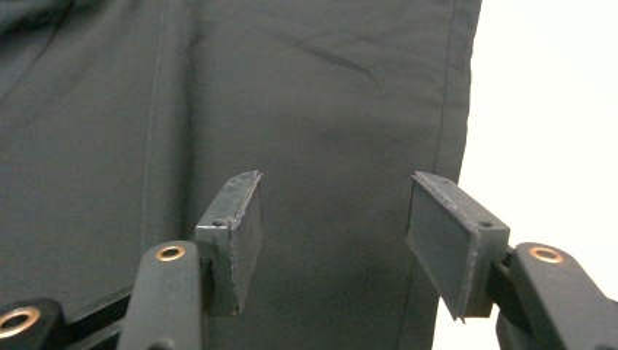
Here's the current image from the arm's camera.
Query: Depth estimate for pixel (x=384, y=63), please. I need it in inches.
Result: 8.0 in
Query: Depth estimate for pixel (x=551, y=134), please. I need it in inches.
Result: 7.0 in
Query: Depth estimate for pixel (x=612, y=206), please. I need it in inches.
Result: 6.1 in
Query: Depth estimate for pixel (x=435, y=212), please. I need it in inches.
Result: 3.3 in
